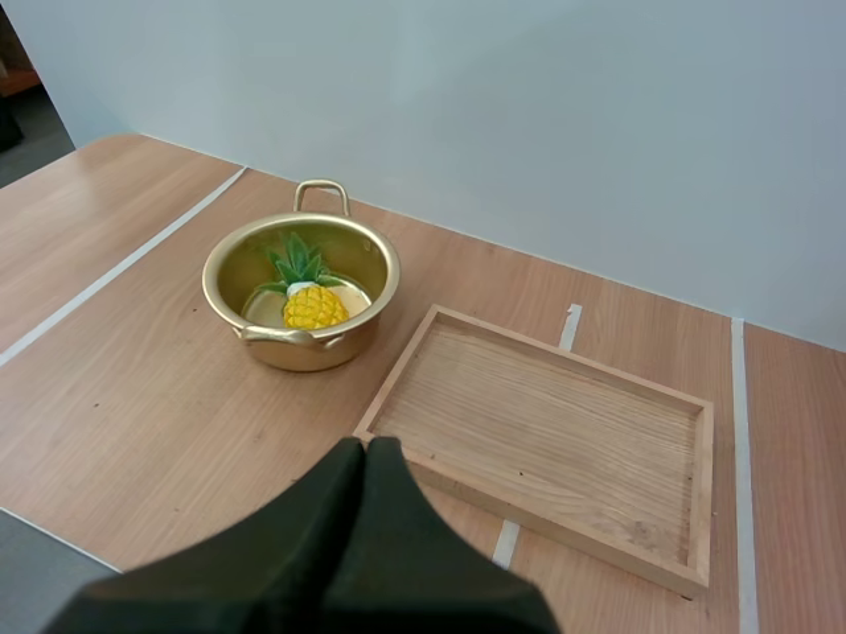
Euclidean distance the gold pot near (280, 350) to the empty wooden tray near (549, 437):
228 mm
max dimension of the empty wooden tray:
260 mm
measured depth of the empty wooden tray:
413 mm
